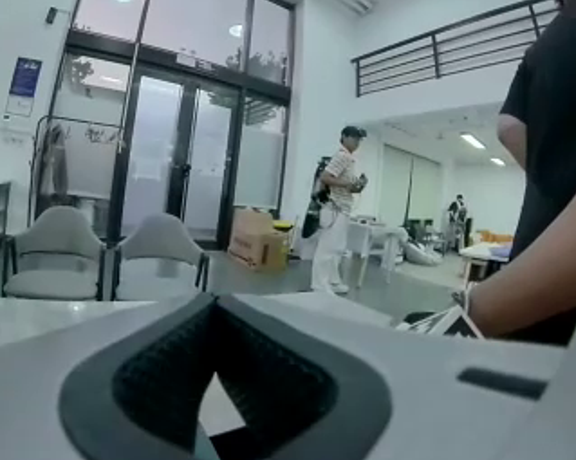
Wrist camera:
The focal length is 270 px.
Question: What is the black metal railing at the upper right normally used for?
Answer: Keeping people from falling off

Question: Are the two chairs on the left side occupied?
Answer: No, they are empty.

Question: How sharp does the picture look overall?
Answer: The picture is somewhat soft and grainy, with little fine detail.

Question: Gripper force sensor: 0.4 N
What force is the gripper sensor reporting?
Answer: The gripper force sensor reports 0.4 N.

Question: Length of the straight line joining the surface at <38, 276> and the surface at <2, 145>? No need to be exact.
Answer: ~7 feet

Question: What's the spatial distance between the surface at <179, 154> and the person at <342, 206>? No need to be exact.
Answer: ~7 feet

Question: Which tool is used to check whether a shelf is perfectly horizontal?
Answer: A spirit level

